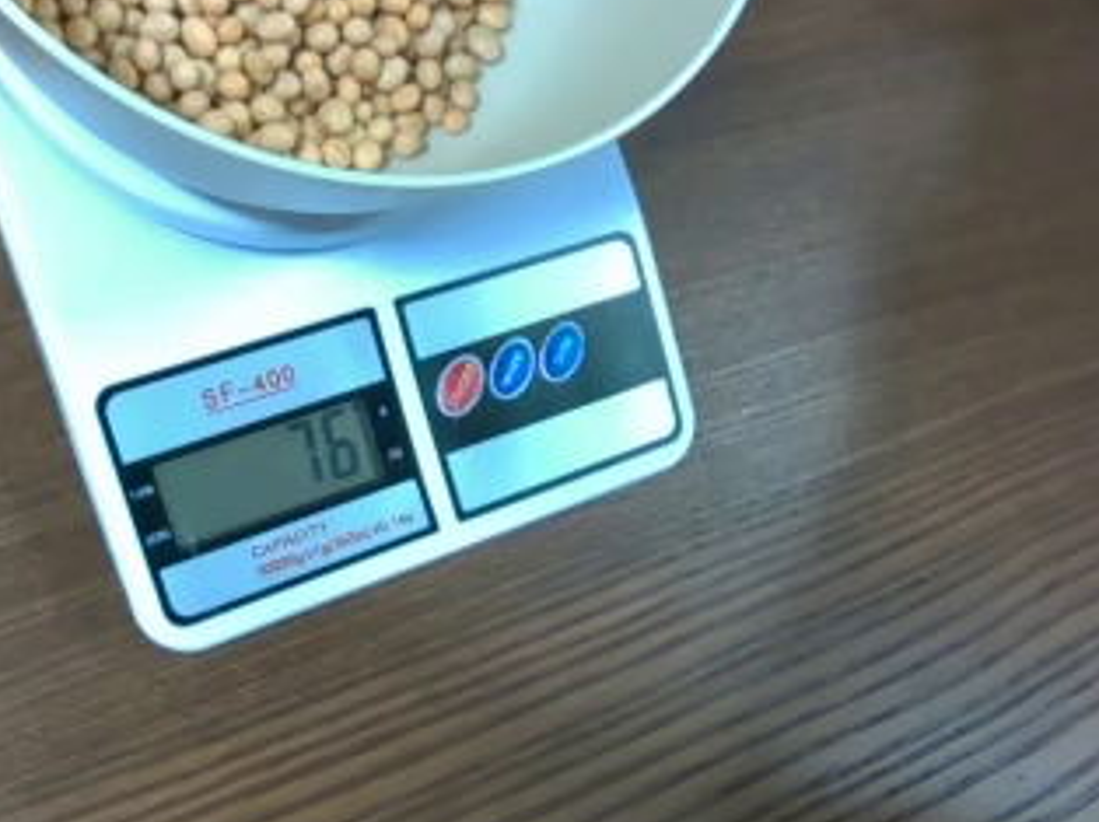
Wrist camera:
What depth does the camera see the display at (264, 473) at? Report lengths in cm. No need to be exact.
26

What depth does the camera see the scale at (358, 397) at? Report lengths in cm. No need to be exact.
26

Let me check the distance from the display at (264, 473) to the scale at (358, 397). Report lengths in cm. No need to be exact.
3

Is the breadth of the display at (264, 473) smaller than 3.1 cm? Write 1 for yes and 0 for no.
1

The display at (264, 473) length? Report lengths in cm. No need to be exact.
5

